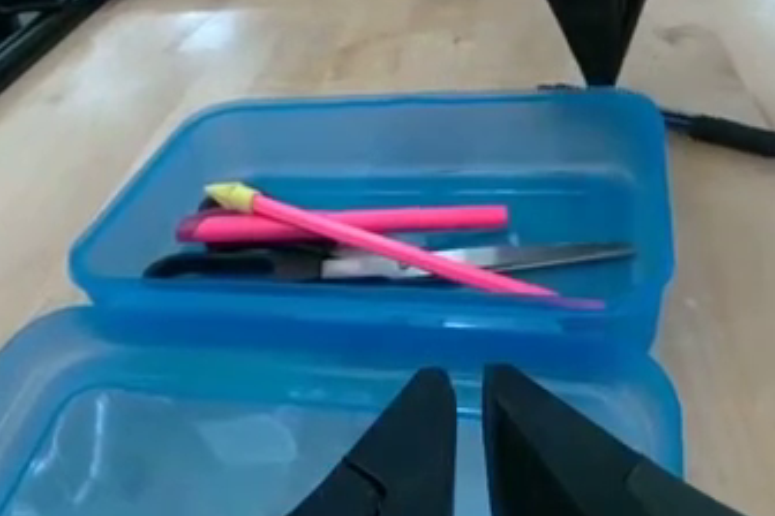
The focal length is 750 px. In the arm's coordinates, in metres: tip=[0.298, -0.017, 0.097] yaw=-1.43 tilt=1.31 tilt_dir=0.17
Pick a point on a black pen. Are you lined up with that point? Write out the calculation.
Black pen: at (718, 132)
Where the gripper would land, going straight down: below the picture
Error right in the picture ≈ 0.130 m
Error up in the picture ≈ 0.232 m
Picture right, in the arm's axes = (cos(yaw), sin(yaw)) = (cos(-1.43), sin(-1.43)) = (0.140, -0.990)
Picture up, in the arm's axes = (-sin(yaw), cos(yaw)) = (0.990, 0.140)
Move = error right · picture right + error up · picture up = 0.130 · (0.140, -0.990) + 0.232 · (0.990, 0.140) = (0.248, -0.096) m
Goal = tip + move = (0.298, -0.017) + (0.248, -0.096) = (0.546, -0.113) m
Length of the move = √(0.248² + (-0.096)²) = 0.266 m
Lined up (within 0.02 m)? 0.266 ≥ 0.02, so no
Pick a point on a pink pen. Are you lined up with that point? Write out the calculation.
Pink pen: at (231, 194)
Where the gripper would land, going straight down: below the picture
Error right in the picture ≈ -0.086 m
Error up in the picture ≈ 0.195 m
Picture right, in the arm's axes = (cos(yaw), sin(yaw)) = (cos(-1.43), sin(-1.43)) = (0.140, -0.990)
Picture up, in the arm's axes = (-sin(yaw), cos(yaw)) = (0.990, 0.140)
Move = error right · picture right + error up · picture up = -0.086 · (0.140, -0.990) + 0.195 · (0.990, 0.140) = (0.181, 0.112) m
Goal = tip + move = (0.298, -0.017) + (0.181, 0.112) = (0.479, 0.095) m
Length of the move = √(0.181² + 0.112²) = 0.213 m
Lined up (within 0.02 m)? 0.213 ≥ 0.02, so no
